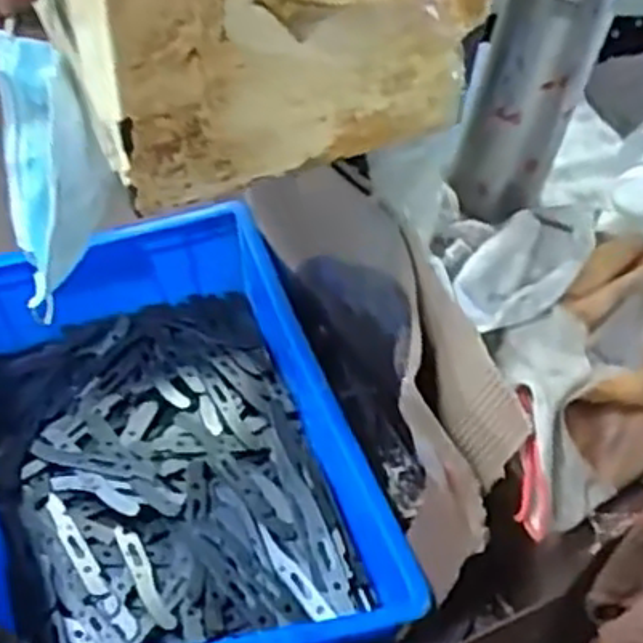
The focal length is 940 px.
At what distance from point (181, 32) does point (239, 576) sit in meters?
0.44

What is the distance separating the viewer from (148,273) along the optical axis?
0.87 meters

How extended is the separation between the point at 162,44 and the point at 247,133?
77 millimetres

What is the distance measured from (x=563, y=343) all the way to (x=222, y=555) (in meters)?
0.31

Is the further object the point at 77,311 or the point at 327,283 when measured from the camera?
the point at 77,311

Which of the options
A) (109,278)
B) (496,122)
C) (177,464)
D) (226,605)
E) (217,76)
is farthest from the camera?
(109,278)

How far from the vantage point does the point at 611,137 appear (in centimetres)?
73.5

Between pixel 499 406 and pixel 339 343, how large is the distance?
0.29 m

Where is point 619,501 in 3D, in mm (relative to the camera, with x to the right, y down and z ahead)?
(176, 106, 556)

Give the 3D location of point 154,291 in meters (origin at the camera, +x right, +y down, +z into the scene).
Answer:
(-0.158, -0.029, 0.889)

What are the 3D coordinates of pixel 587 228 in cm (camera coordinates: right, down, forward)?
(16.7, -5.8, 59.9)

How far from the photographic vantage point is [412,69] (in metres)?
0.49

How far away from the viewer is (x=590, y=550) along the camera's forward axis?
572 millimetres

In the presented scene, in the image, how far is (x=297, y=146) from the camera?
0.50 meters

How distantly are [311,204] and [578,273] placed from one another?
28.3 cm

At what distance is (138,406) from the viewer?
834mm

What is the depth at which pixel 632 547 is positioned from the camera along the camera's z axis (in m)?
0.56

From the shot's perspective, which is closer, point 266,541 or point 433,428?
point 433,428

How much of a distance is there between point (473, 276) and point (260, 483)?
0.28 m

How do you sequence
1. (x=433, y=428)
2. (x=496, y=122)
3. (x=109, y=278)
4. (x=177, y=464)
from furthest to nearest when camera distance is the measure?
(x=109, y=278) → (x=177, y=464) → (x=496, y=122) → (x=433, y=428)

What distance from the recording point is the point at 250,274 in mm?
842

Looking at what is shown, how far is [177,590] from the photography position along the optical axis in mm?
711

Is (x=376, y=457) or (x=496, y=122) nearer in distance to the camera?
(x=496, y=122)
